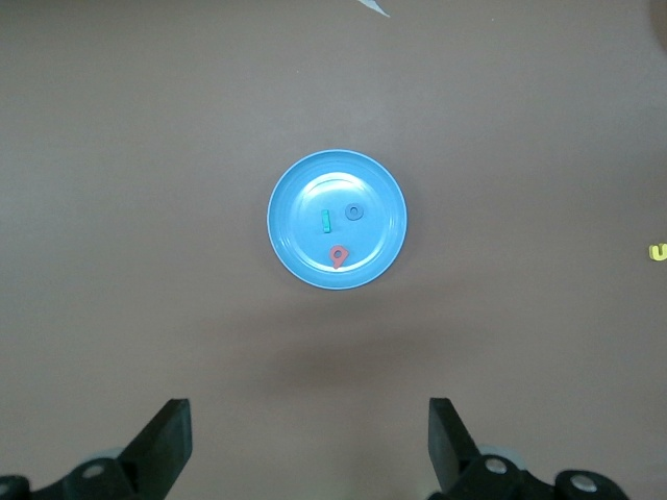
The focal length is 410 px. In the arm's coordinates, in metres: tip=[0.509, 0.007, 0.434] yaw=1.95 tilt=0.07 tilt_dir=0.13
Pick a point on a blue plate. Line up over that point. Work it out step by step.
Blue plate: pixel (337, 218)
Spot straight below the gripper: (334, 250)
Gap right in the picture ≈ 0.003 m
Gap up in the picture ≈ 0.046 m
Picture right, in the arm's axes = (cos(yaw), sin(yaw)) = (cos(1.95), sin(1.95)) = (-0.370, 0.929)
Picture up, in the arm's axes = (-sin(yaw), cos(yaw)) = (-0.929, -0.370)
Move = gap right × picture right + gap up × picture up = 0.003 × (-0.370, 0.929) + 0.046 × (-0.929, -0.370) = (-0.044, -0.014) m
Target = tip + move = (0.509, 0.007) + (-0.044, -0.014) = (0.465, -0.007) m
Length of the move = √((-0.044)² + (-0.014)²) = 0.046 m
Already lined up (within 0.02 m)? 0.046 ≥ 0.02, so no
